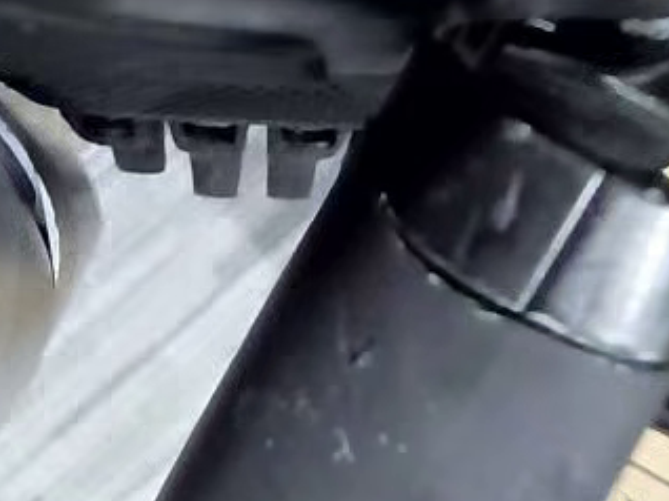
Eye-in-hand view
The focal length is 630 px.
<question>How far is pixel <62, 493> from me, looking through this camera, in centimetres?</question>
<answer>About 73.6 cm.</answer>
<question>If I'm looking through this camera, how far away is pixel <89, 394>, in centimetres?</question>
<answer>The depth is 71.6 cm.</answer>
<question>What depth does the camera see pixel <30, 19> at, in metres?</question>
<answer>It's roughly 0.052 m from the lens.</answer>
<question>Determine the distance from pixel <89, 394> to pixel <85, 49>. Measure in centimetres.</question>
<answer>My estimate is 73.7 cm.</answer>
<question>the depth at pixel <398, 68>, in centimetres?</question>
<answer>Looks like 6.2 cm.</answer>
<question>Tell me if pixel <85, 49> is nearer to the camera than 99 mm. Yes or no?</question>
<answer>yes</answer>
